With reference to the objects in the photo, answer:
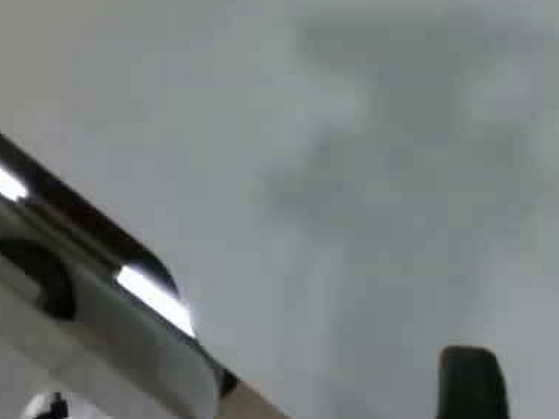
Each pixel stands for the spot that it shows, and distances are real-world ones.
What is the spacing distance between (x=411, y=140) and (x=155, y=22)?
0.504ft

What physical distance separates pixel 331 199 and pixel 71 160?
14.5 centimetres

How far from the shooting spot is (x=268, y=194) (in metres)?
0.502

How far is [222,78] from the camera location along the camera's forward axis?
1.608 feet

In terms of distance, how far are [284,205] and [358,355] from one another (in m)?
0.097

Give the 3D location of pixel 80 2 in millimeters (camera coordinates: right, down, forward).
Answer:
(-106, -111, 486)

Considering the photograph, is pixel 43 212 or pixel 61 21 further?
pixel 43 212

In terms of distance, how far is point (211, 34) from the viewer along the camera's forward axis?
486mm

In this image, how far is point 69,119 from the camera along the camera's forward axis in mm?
498

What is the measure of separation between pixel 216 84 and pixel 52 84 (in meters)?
0.088

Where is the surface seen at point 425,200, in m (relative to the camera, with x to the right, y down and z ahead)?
(0.082, -0.005, 0.499)

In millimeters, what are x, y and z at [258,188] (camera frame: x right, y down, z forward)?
(-12, -12, 501)

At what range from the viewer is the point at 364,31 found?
48.2 cm

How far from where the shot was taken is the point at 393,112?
1.608 feet

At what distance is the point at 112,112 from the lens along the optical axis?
0.496 m

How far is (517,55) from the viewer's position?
0.481 m

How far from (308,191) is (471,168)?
0.304ft

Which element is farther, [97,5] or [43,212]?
[43,212]

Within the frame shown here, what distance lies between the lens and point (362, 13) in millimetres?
480

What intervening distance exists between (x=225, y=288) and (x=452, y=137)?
0.154m
